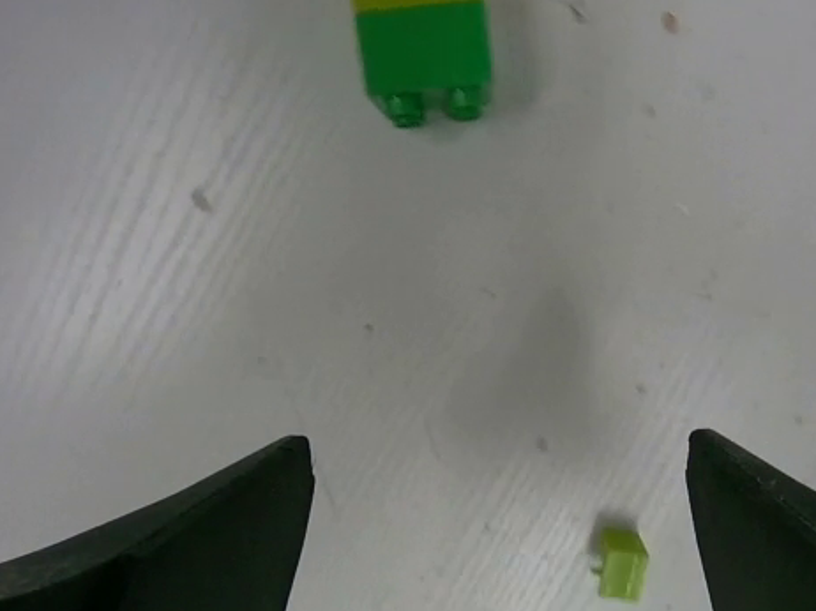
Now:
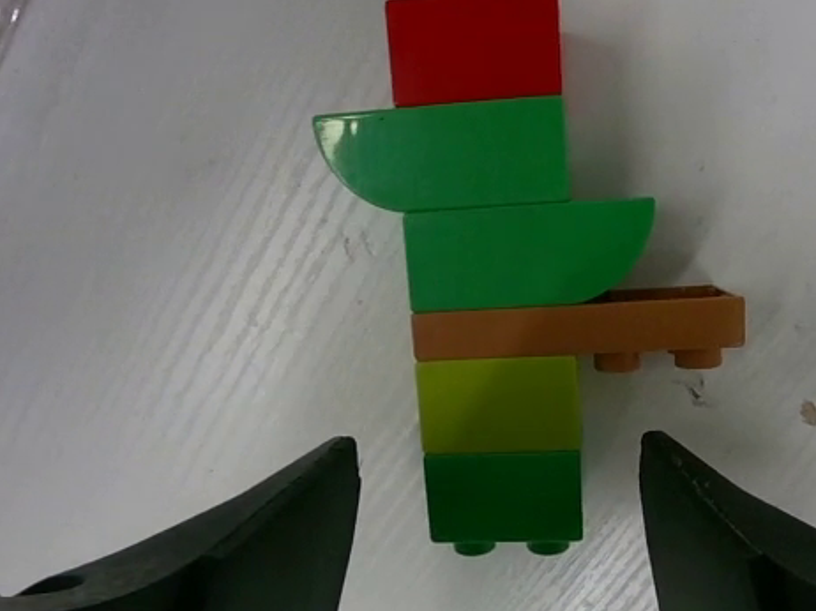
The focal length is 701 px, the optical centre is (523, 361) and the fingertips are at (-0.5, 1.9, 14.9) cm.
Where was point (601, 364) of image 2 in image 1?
out of view
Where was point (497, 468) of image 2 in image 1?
[419, 21]
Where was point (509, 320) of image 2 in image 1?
out of view
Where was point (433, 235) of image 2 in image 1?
out of view
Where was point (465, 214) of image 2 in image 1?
out of view
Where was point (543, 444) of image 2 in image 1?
out of view
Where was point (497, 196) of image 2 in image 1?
out of view
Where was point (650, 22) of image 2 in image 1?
out of view
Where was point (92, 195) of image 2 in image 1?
out of view
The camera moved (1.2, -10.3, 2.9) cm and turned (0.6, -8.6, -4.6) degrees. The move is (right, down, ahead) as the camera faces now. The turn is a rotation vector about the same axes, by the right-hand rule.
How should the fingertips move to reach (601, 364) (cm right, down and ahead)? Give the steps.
Match in image 1: out of view, so can't triangulate
Depth ≈ 14.2 cm
Right of the camera = (x - centre x) * depth / focal length = (601 - 523) * 14.2 / 701 = 1.6 cm
Down from the camera = (y - centre y) * depth / focal length = (364 - 361) * 14.2 / 701 = 0.1 cm
From the fingertips = (right, down, depth) - fingertips = (1.6, 0.1, 14.2) - (-0.5, 1.9, 14.9) = (2.1, -1.8, -0.7) cm
Between the fingers? maybe
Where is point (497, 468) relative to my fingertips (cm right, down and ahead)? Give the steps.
Match in image 1: (419, 21)
Lens distortion: small
Corrected for the turn = (419, 21) rotated by (-0.6, 8.6, 4.6) degrees = (552, 30)
Shift in y = 30 - 468 = -438 px
Pixels from centre = 30 - 361 = -331 px
Depth = (focal length * move down - pixels from centre * move ahead) / shift = (701 * (-10.3) - (-331) * 2.9) / (-438) = (-7220.3 - (-959.9)) / (-438) = -6260.4 / (-438) = 14.3 cm
Right of the camera = (x - centre x) * depth / focal length = (497 - 523) * 14.3 / 701 = -0.5 cm
Down from the camera = (y - centre y) * depth / focal length = (468 - 361) * 14.3 / 701 = 2.2 cm
From the fingertips = (right, down, depth) - fingertips = (-0.5, 2.2, 14.3) - (-0.5, 1.9, 14.9) = (0.0, 0.3, -0.6) cm
Between the fingers? yes
